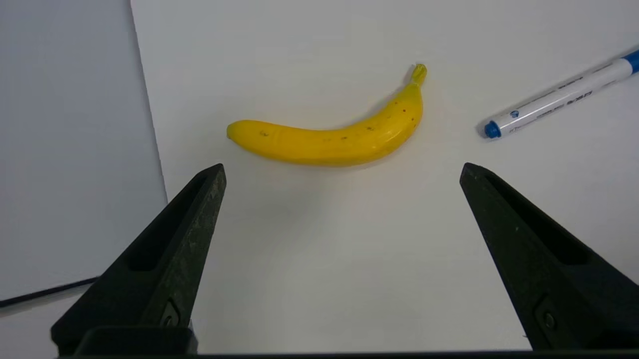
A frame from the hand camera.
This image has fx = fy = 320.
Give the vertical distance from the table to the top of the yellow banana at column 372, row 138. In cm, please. Its top is 4 centimeters up.
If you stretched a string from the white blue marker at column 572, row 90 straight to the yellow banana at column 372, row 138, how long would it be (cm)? That's roughly 16 centimeters.
